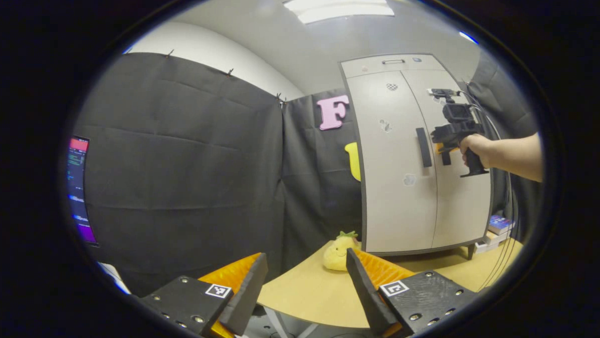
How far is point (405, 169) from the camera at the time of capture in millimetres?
367

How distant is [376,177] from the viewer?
40.4 cm

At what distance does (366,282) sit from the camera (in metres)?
0.071

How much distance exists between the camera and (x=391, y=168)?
0.387m

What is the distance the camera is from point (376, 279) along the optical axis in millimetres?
73

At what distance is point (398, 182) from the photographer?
37.2 cm

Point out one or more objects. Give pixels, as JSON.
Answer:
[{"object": "pale grey double-door shoe cabinet", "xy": [410, 157]}, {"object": "screen", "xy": [78, 186]}, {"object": "yellow plush fruit", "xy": [337, 249]}, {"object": "wooden table", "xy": [310, 301]}]

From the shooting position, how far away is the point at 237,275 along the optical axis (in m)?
0.084

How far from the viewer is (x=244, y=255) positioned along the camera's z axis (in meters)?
0.667

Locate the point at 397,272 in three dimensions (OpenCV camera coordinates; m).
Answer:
(0.067, 0.081, 0.073)
